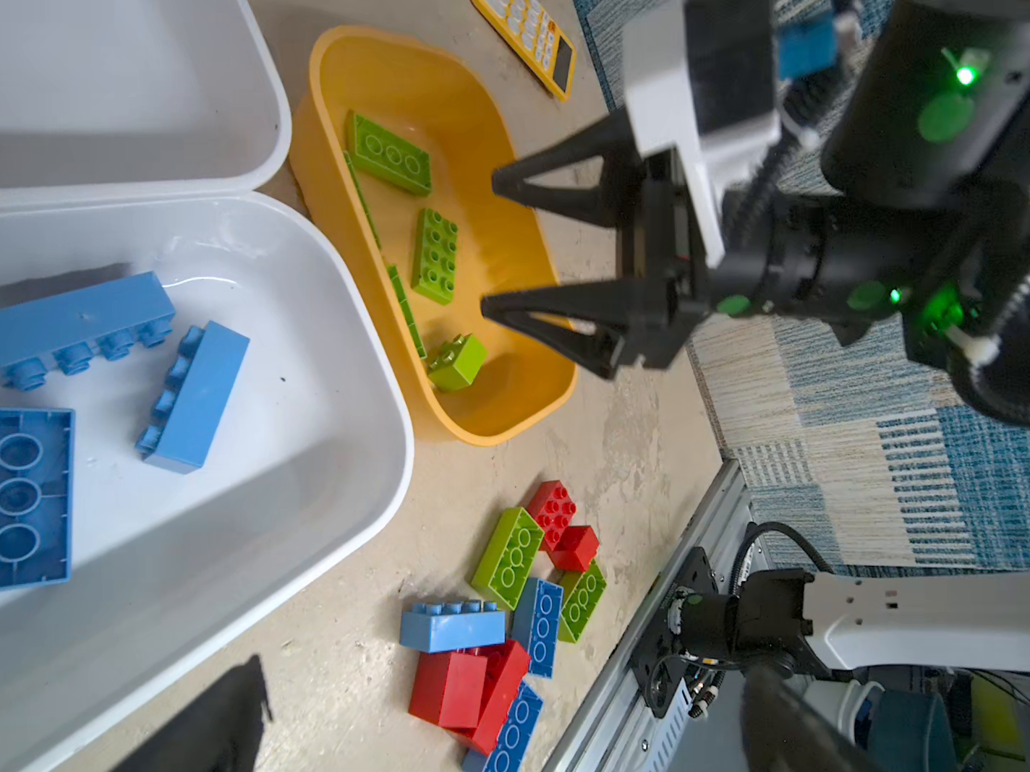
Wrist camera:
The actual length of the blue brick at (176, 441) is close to 6.6 cm.
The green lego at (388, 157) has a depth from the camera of 34.7 cm.
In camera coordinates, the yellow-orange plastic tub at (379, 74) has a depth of 31.9 cm.
